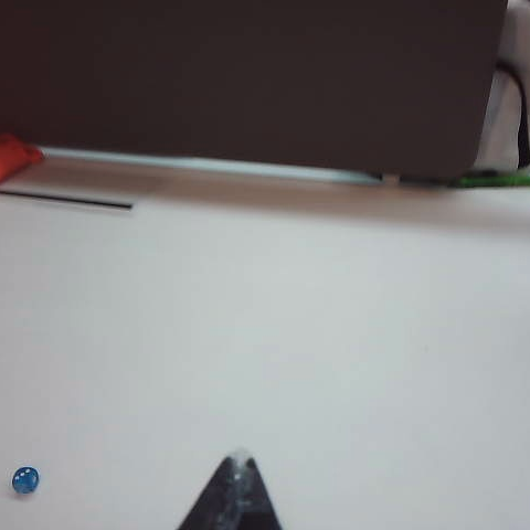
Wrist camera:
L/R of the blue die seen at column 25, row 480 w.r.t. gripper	Left.
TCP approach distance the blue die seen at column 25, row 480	5.3in.
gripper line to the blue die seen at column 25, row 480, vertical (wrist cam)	Down: 7.9in.
